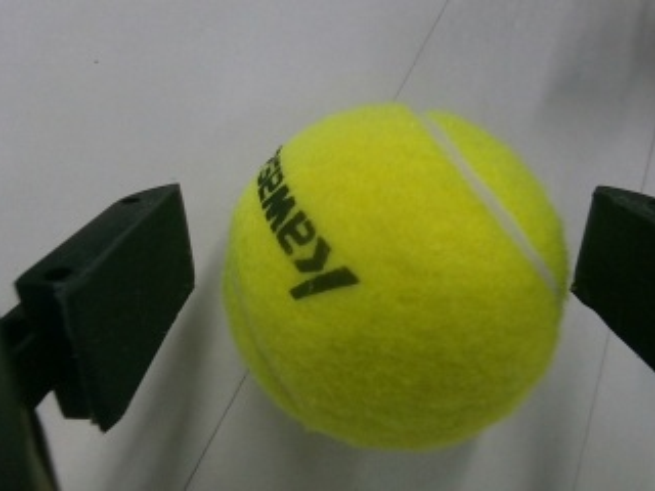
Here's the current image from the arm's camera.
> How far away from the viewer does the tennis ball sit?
5.9 centimetres
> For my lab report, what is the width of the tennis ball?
5.4 centimetres
